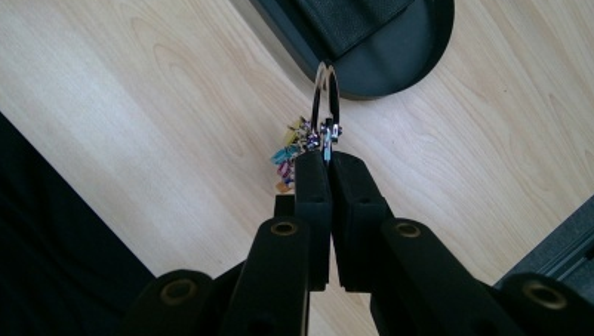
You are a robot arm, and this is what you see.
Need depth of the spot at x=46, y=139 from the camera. 28.3 cm
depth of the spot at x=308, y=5 28.3 cm
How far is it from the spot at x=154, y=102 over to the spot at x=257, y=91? 9.3 cm
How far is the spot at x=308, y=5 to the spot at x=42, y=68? 23.9 cm
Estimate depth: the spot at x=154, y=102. 29.2 cm
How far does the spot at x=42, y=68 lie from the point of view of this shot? 28.0 cm
